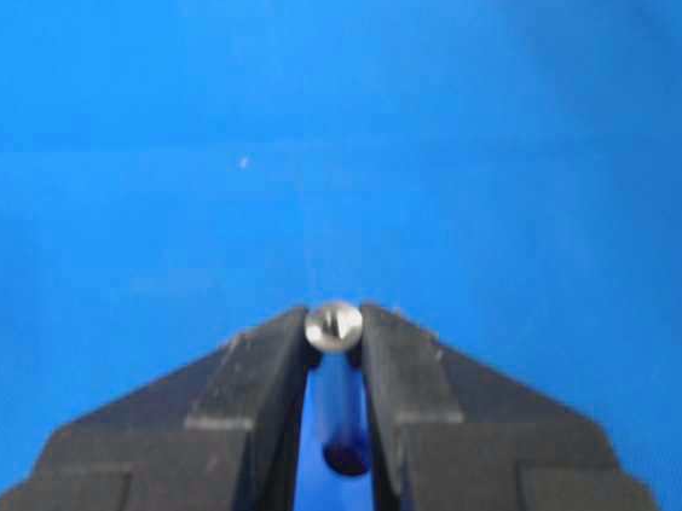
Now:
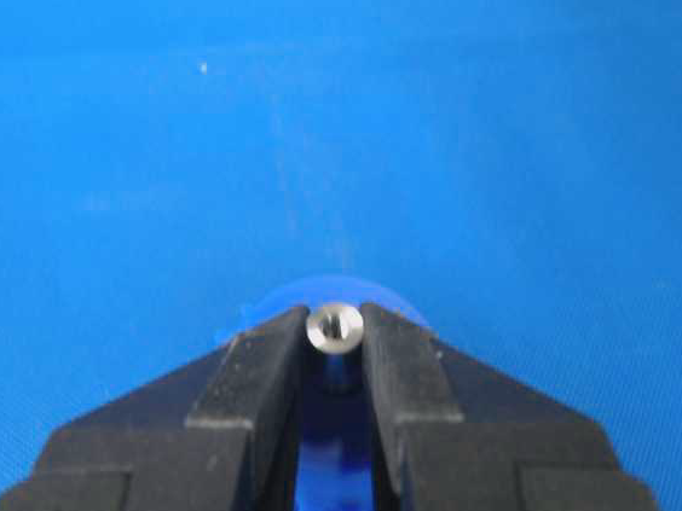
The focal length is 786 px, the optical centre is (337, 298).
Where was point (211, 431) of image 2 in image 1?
on the gripper
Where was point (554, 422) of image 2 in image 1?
on the gripper
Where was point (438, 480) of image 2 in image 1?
on the gripper
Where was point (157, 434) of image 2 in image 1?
on the gripper
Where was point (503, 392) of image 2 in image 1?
on the gripper
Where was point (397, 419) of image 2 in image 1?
on the gripper
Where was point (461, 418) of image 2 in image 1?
on the gripper
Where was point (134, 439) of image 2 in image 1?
on the gripper
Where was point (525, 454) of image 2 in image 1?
on the gripper
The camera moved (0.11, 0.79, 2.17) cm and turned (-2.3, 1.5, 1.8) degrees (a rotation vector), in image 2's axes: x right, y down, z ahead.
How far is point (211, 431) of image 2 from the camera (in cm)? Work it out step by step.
Same point in image 1: it moves with the camera, so can't triangulate
Depth by eye ≈ 9.5 cm
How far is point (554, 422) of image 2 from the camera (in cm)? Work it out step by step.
Same point in image 1: it moves with the camera, so can't triangulate
Depth by eye ≈ 9.4 cm
